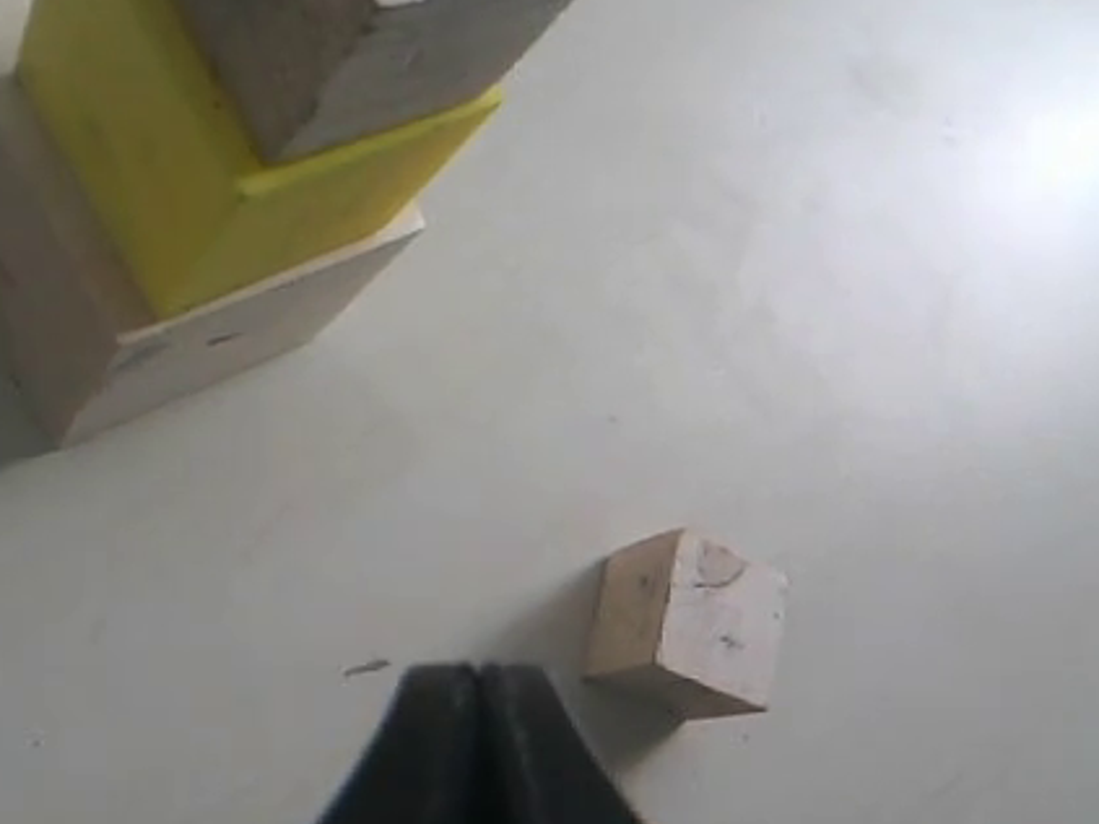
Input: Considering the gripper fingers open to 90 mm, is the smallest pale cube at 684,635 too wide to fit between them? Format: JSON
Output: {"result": false}
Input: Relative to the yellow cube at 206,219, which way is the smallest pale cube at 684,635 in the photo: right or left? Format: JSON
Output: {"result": "right"}
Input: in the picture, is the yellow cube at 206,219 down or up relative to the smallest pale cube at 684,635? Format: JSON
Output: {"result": "up"}
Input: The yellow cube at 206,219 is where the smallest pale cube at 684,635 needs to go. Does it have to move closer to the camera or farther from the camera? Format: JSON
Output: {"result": "closer"}
